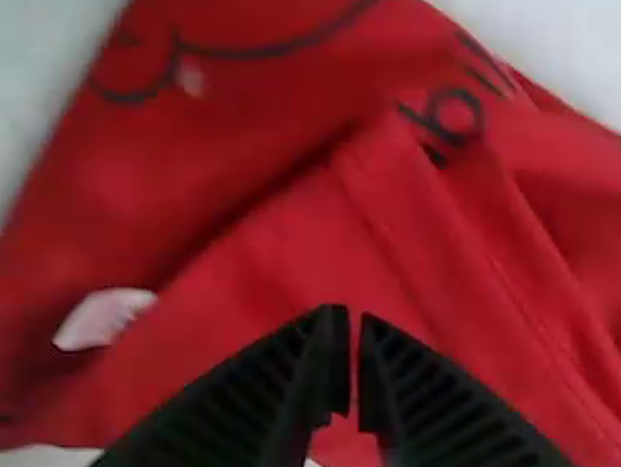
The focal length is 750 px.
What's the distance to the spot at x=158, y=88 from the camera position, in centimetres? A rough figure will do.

About 19 cm.

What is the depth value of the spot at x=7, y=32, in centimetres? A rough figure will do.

About 20 cm.

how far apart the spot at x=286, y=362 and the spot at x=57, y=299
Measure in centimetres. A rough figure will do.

About 10 cm.

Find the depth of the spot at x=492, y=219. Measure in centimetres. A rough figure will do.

About 18 cm.

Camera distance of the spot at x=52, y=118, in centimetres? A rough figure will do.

About 21 cm.

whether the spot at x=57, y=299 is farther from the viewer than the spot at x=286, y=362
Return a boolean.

True

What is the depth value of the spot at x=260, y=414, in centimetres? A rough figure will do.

About 11 cm.

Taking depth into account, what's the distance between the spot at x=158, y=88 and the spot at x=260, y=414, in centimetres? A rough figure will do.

About 11 cm.

